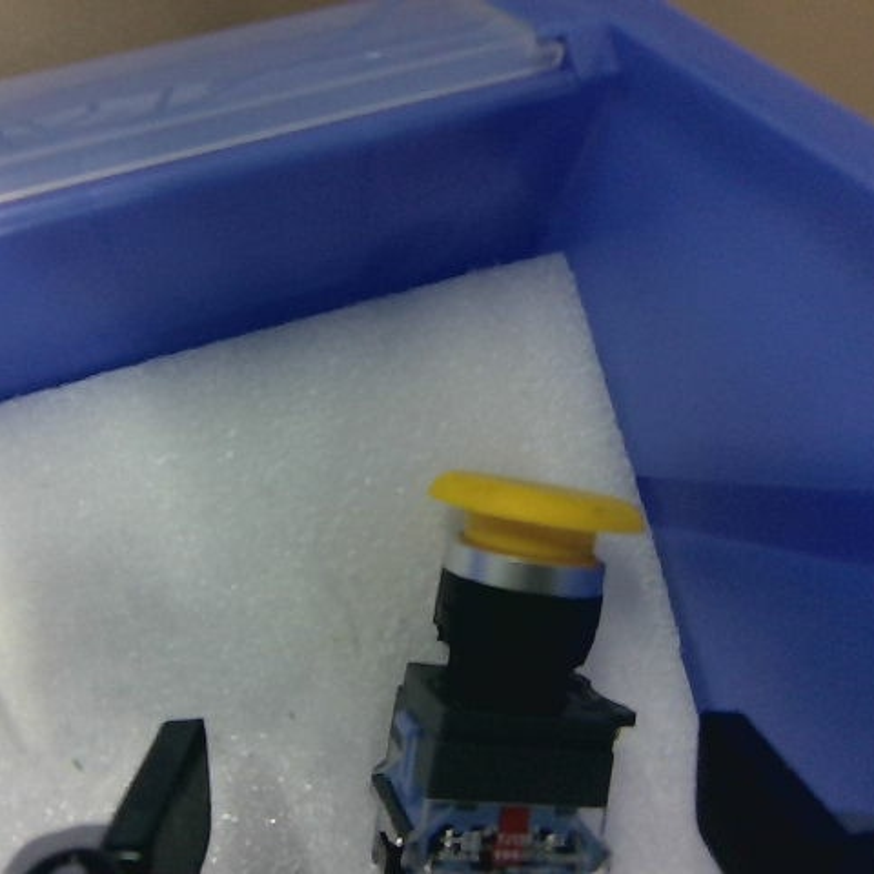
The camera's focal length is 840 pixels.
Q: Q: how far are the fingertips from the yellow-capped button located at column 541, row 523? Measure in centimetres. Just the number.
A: 5.2
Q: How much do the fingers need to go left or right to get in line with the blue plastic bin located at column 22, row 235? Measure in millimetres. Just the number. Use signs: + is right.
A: -66
